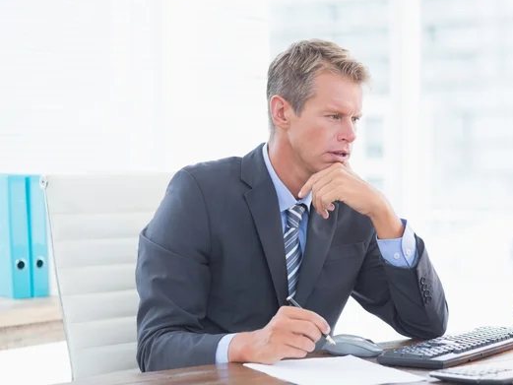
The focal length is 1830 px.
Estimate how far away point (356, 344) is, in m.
3.31
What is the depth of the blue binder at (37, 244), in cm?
405.7
